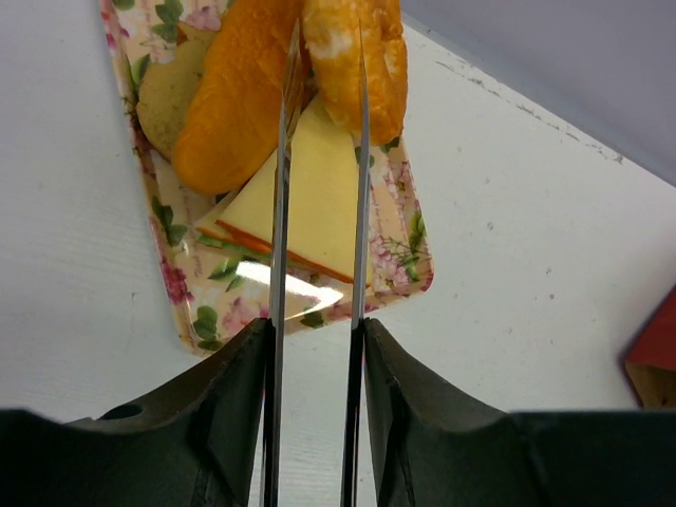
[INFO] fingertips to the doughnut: 179 mm
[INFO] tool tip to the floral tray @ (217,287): 168 mm
